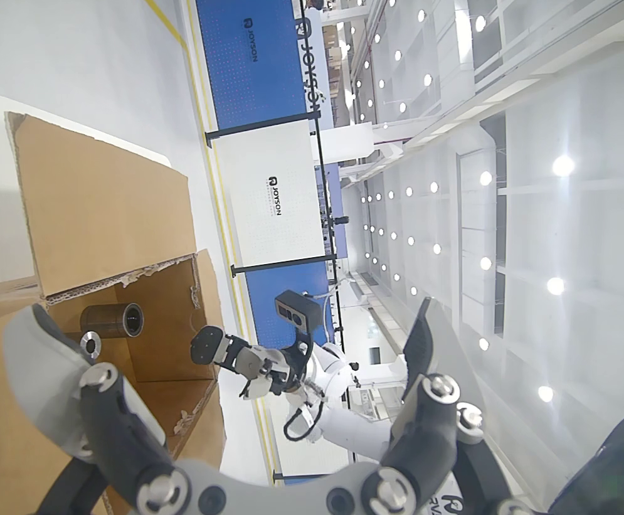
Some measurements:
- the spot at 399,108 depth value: 6.7 meters
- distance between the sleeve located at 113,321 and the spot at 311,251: 2.9 meters
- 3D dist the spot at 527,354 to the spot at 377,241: 4.1 meters
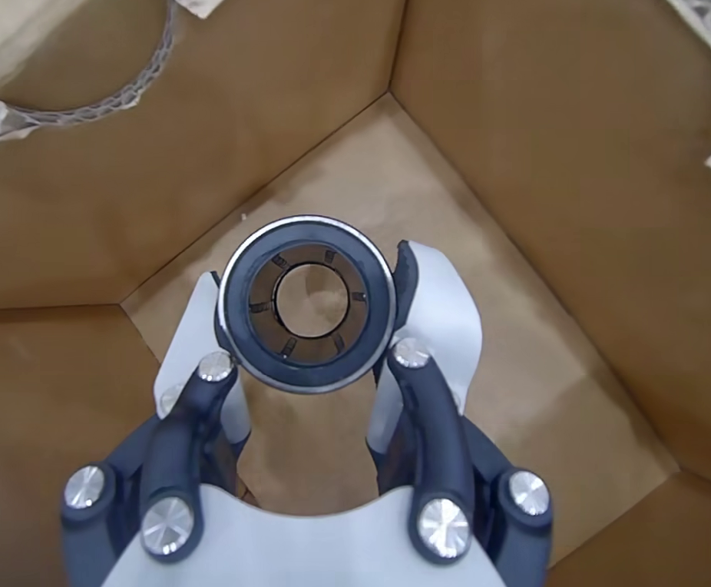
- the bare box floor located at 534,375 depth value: 0.2 meters
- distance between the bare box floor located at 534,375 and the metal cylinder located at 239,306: 0.2 meters
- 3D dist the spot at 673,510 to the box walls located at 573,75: 0.2 meters
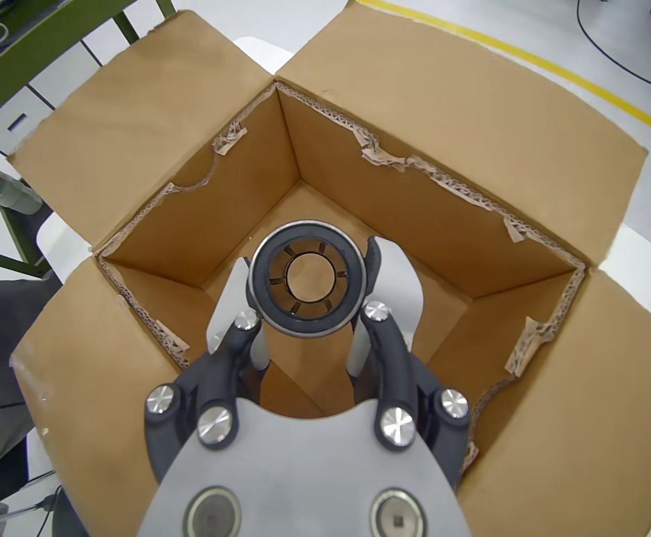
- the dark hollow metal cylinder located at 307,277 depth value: 0.3 meters
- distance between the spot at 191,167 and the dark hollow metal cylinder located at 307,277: 0.2 meters
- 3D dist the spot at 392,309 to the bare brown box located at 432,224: 0.2 meters
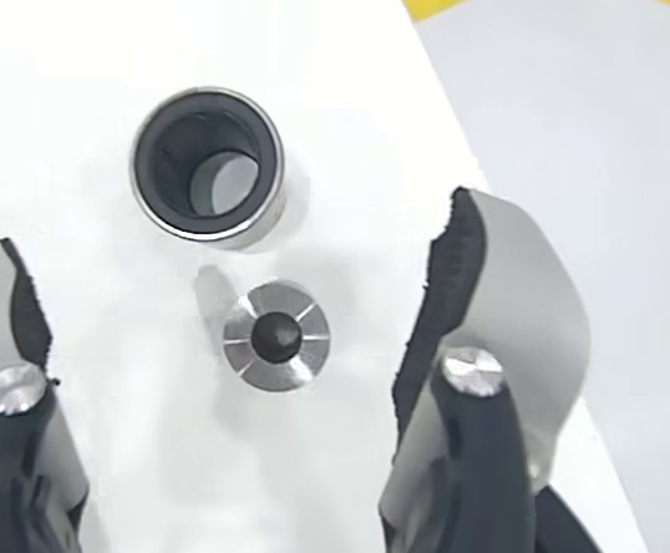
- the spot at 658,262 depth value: 0.9 meters
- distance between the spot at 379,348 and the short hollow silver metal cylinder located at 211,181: 0.1 meters
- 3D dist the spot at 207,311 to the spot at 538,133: 0.7 meters
